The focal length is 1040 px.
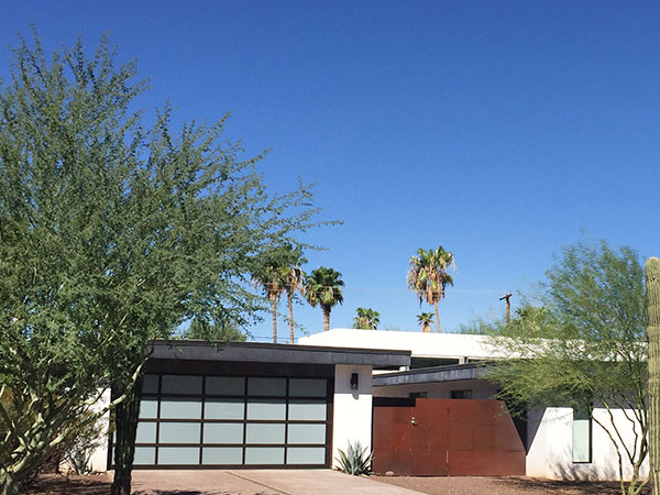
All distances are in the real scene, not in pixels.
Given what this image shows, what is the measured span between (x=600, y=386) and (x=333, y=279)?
47.0m

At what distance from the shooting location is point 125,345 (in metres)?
12.2

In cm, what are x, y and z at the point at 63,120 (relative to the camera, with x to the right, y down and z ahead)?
(-318, -152, 1303)

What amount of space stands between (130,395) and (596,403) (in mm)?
13038

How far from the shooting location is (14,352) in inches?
474

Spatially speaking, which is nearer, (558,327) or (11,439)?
(11,439)

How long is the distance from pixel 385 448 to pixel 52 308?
16.2 meters

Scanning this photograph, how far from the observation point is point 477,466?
26747mm

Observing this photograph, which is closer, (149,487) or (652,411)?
(652,411)

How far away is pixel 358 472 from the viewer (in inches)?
1050

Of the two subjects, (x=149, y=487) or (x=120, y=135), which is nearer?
(x=120, y=135)

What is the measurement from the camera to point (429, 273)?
72909 millimetres

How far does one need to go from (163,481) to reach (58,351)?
41.5 feet

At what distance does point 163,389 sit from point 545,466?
989 cm

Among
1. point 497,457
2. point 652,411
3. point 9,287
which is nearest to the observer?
point 9,287

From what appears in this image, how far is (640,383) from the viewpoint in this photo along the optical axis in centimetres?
2006

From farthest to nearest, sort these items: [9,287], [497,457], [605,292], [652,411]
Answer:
[497,457], [605,292], [652,411], [9,287]

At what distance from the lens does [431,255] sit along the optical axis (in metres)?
72.9

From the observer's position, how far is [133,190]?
13277 millimetres

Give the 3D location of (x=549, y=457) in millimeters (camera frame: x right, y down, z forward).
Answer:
(5597, 5366, 26187)

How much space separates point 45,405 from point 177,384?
42.1 feet

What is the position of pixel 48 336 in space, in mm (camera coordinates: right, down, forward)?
(-2981, 951, 11567)

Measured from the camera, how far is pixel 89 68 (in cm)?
1364
